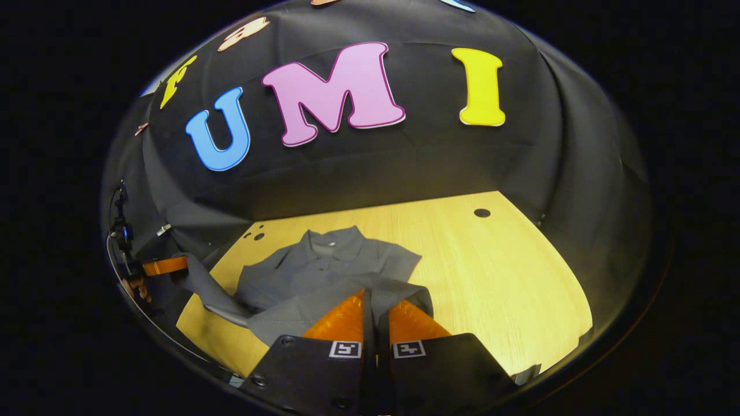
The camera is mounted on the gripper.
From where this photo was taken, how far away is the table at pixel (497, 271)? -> ~12.4 in
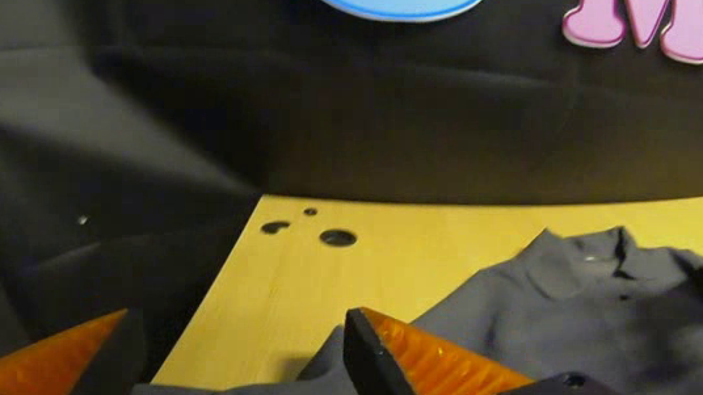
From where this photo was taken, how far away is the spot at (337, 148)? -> ~24.9 in
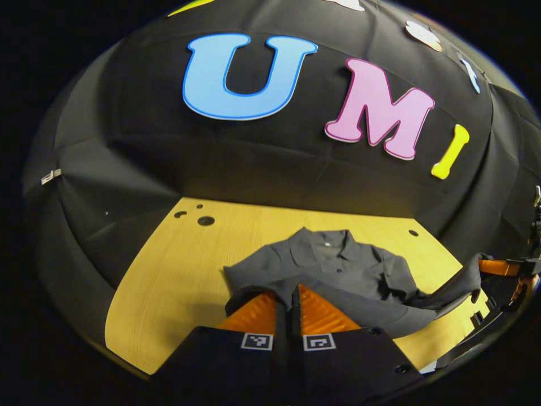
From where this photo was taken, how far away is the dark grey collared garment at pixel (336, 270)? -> ~15.5 in
